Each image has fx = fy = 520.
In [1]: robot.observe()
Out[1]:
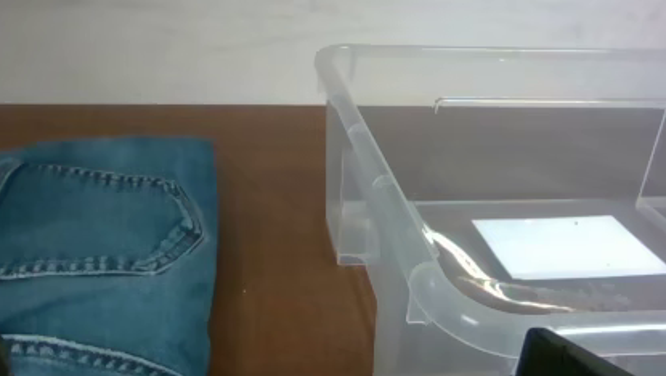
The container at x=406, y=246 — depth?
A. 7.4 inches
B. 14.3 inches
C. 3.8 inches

A. 7.4 inches

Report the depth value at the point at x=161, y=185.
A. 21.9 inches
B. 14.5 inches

B. 14.5 inches

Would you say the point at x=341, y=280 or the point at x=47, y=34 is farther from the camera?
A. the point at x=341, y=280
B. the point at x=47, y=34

B. the point at x=47, y=34

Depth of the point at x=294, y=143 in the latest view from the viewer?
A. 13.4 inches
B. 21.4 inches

B. 21.4 inches

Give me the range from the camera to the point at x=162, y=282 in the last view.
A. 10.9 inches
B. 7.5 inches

A. 10.9 inches

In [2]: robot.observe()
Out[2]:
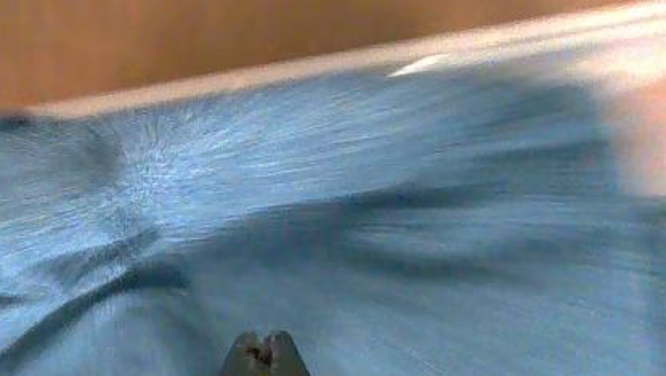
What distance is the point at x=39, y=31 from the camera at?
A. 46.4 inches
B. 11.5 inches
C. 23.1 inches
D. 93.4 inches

B. 11.5 inches

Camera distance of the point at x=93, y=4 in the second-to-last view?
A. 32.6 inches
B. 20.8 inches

B. 20.8 inches

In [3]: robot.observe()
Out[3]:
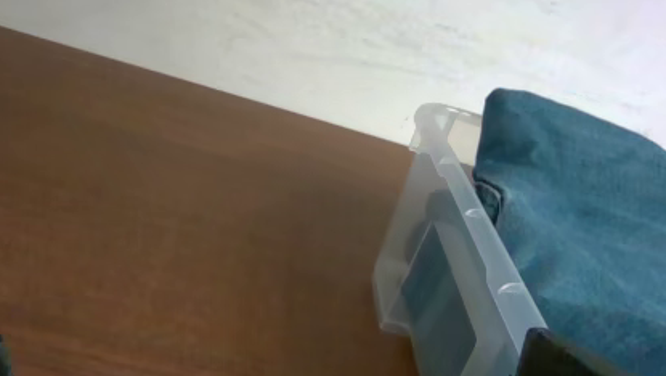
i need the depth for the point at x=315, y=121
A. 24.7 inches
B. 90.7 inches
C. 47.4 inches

A. 24.7 inches

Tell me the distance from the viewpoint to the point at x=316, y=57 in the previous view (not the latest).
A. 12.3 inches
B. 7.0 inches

A. 12.3 inches

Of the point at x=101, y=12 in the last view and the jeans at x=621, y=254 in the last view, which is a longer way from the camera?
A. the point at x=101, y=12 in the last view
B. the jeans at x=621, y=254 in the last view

A. the point at x=101, y=12 in the last view

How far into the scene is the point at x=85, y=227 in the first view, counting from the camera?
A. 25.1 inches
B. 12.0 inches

B. 12.0 inches

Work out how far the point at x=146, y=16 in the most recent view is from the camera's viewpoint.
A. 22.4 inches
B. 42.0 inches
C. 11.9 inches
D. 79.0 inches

A. 22.4 inches

